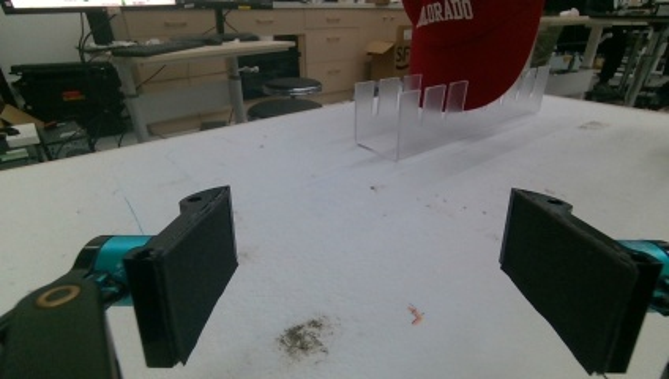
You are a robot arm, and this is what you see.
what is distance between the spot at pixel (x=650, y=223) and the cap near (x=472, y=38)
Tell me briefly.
Best guess: 8.9 inches.
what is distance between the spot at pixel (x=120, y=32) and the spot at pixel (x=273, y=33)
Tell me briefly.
Best guess: 39.6 inches.
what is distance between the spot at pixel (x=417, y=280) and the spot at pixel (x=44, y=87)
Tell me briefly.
Best guess: 110.2 inches.
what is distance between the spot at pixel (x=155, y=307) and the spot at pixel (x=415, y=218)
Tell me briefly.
Best guess: 8.1 inches.
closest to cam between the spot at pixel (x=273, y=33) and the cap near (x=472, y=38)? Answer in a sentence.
The cap near (x=472, y=38) is in front.
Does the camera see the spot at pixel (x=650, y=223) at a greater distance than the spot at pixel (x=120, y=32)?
No.
